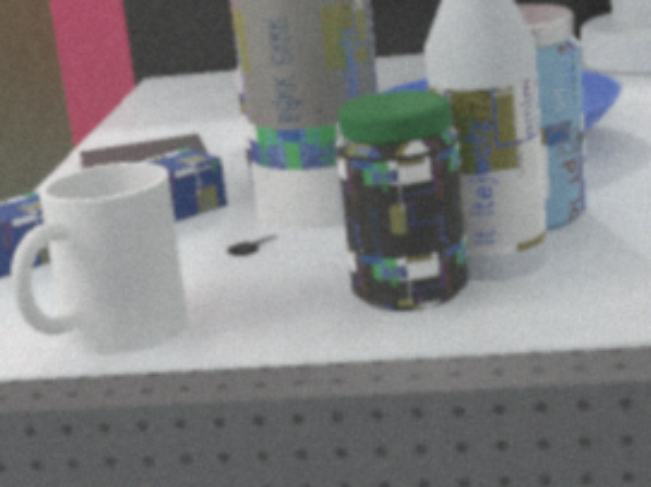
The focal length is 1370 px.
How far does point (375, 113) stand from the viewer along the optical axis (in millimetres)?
705

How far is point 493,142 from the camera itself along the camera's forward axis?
0.738 meters

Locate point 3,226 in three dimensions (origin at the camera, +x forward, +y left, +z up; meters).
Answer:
(0.848, 0.200, 0.010)

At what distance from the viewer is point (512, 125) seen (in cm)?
73.7

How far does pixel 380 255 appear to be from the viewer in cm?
72.1

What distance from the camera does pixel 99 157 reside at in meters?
1.083

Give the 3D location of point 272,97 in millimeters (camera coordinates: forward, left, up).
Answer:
(860, 33, 92)

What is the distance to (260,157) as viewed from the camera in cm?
88.5

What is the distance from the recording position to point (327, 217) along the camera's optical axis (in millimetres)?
879

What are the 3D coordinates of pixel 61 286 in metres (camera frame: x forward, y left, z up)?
(0.722, 0.140, -0.023)

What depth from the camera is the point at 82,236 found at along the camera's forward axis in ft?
2.294

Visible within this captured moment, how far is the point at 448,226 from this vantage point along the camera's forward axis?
72.1 centimetres
